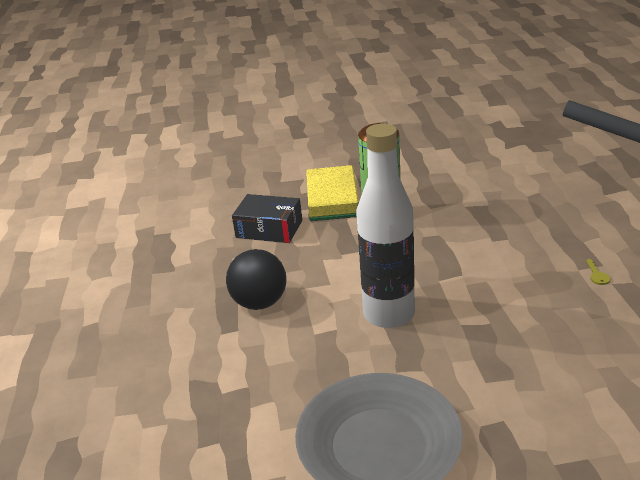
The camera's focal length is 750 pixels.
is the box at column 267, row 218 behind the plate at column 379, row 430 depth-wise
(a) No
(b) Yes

b

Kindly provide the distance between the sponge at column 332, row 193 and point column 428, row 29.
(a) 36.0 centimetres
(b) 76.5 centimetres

b

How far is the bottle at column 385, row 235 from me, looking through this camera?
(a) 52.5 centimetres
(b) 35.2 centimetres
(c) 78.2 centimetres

c

